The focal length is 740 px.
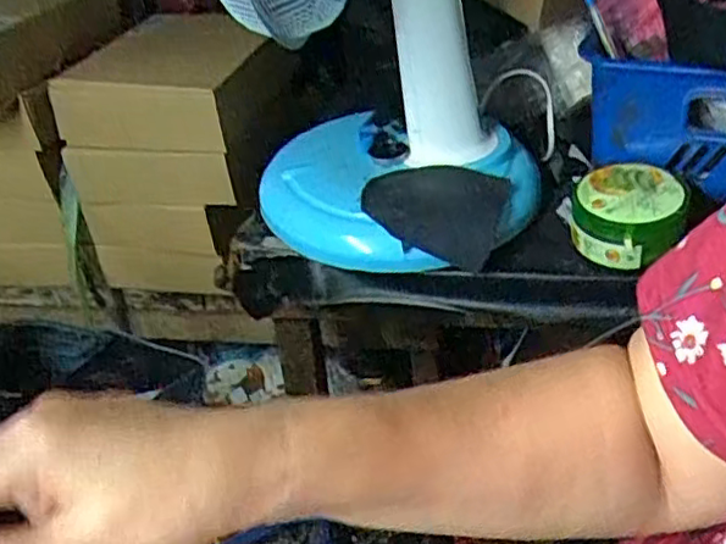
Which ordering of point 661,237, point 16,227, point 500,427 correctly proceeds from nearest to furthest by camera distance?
point 500,427 → point 661,237 → point 16,227

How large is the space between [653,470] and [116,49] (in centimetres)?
107.4

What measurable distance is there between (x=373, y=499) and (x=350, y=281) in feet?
1.475

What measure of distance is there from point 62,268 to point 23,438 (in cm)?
90.7

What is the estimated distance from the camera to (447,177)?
76.1cm

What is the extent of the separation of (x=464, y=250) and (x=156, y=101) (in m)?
0.421

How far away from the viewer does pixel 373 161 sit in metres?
0.791

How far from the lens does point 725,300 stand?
0.920 feet

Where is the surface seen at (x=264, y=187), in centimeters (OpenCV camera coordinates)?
(-10.4, -9.0, 79.3)

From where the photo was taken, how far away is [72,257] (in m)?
1.050

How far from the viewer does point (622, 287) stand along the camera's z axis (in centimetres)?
67.1

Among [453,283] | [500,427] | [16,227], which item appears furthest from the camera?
[16,227]

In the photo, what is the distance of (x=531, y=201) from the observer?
75.4cm

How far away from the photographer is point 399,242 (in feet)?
2.257

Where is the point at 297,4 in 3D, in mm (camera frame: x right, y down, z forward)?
(-53, -216, 605)

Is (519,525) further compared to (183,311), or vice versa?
(183,311)

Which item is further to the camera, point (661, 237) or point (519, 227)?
point (519, 227)

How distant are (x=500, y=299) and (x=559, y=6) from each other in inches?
13.74

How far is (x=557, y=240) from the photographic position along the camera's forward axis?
733 mm

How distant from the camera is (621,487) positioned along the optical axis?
33.0 cm

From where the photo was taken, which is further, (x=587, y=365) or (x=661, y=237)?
(x=661, y=237)

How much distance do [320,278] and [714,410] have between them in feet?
1.645

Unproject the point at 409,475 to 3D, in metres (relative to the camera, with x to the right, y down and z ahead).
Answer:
(0.018, 0.080, 0.293)
